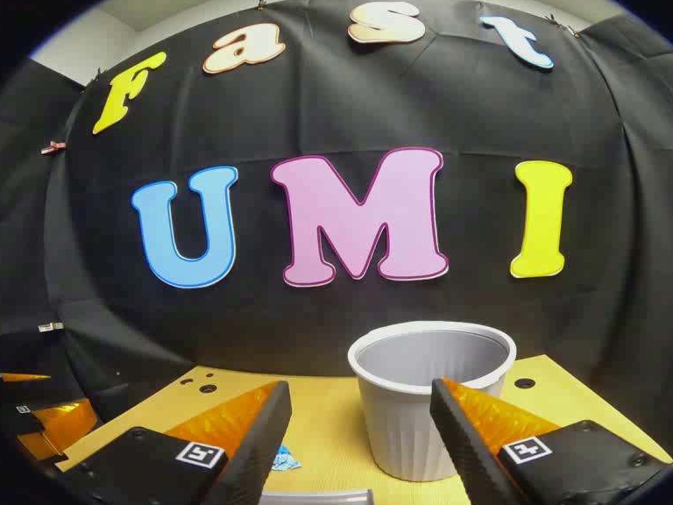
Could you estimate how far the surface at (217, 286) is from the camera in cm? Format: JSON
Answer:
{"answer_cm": 63.5}
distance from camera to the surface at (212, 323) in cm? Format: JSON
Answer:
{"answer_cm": 65.9}
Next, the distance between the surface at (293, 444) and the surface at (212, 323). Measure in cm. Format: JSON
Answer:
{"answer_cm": 40.0}
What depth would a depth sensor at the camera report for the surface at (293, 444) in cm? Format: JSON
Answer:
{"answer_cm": 40.7}
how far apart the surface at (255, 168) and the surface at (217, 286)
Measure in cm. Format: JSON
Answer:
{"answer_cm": 32.5}
